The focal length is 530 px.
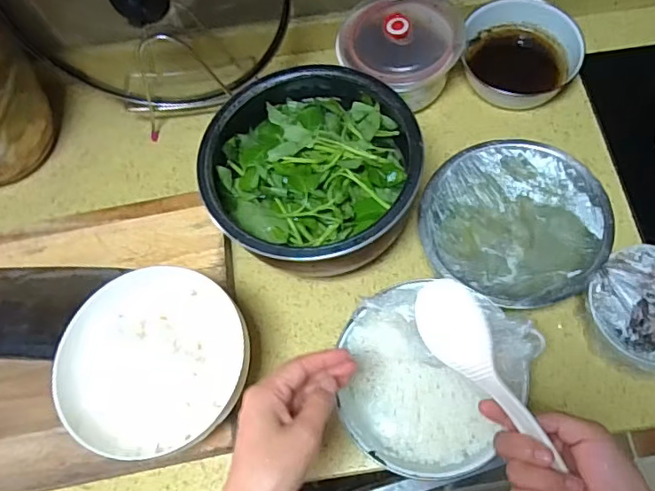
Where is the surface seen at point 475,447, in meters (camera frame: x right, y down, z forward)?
(0.145, 0.196, 0.510)

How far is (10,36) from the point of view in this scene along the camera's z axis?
63.0 cm

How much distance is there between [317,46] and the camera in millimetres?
755

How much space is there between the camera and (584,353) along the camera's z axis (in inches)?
22.01

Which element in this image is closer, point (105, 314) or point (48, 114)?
point (105, 314)

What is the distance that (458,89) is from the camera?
722 millimetres

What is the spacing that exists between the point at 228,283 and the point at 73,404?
19.2 cm

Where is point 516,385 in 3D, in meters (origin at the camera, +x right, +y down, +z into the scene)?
(0.180, 0.134, 0.494)

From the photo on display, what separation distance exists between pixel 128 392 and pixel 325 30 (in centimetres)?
52.0

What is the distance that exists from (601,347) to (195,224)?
0.477 meters

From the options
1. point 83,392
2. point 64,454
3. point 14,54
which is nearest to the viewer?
point 83,392

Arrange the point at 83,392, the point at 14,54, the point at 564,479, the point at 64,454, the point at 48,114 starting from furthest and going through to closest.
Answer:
the point at 48,114, the point at 14,54, the point at 64,454, the point at 83,392, the point at 564,479

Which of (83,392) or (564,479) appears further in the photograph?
(83,392)

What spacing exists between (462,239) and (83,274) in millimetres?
429

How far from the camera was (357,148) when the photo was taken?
0.592 meters

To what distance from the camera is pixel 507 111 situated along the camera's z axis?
0.705 metres

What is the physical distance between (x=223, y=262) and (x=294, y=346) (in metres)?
0.126

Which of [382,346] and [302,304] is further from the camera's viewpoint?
[302,304]

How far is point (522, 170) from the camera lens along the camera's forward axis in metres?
0.612

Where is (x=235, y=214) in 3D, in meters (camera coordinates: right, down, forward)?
(-0.098, -0.034, 0.594)

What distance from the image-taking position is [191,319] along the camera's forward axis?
0.558 meters

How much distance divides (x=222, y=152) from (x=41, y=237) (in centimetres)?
24.6

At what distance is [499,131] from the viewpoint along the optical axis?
27.25 inches
